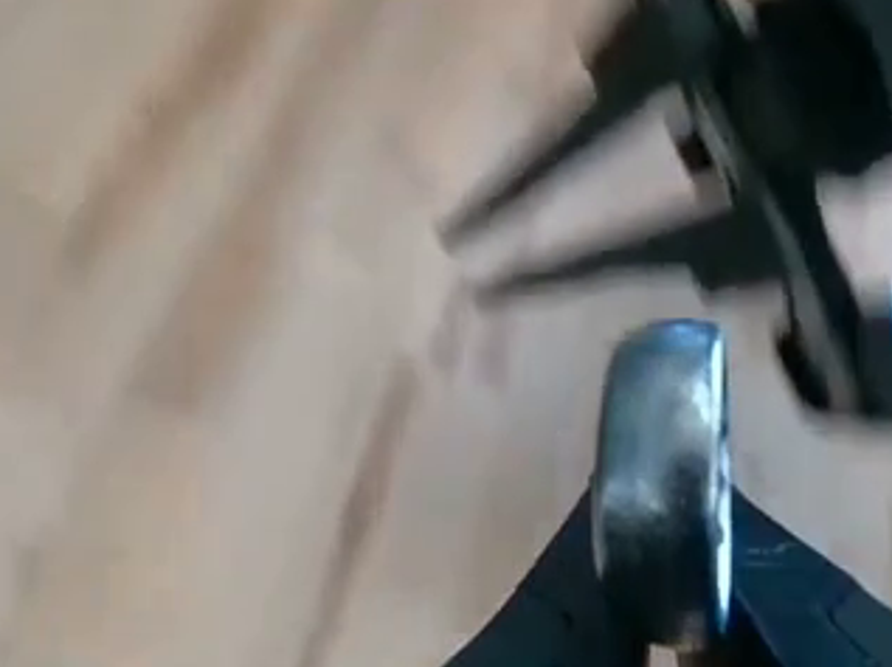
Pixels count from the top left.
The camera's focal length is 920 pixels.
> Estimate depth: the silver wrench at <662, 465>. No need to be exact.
The camera is 7 centimeters from the silver wrench at <662, 465>.
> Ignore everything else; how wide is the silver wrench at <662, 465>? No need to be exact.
About 1 centimeter.
